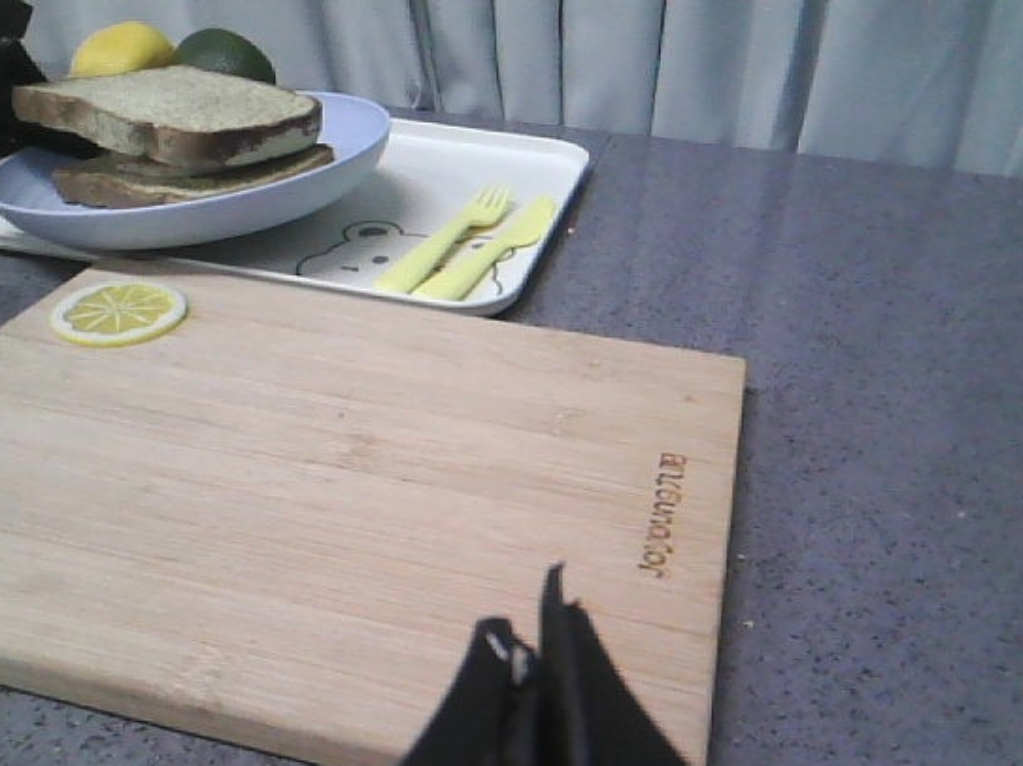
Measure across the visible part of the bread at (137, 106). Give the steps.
Physical span: about 15.2 cm
Endpoints: (34, 84), (311, 144)
Span in the image = sqrt((311 - 34)^2 + (144 - 84)^2) = 283 px
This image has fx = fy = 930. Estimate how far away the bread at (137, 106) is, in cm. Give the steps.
Distance from the camera = focal length * physical span / span in the image = 930 * 15.2 / 283 = 50.0 cm
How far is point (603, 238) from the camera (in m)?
0.579
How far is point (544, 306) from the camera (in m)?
0.501
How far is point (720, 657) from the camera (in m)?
0.305
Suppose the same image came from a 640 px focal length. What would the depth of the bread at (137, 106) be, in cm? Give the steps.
Distance from the camera = focal length * physical span / span in the image = 640 * 15.2 / 283 = 34.4 cm
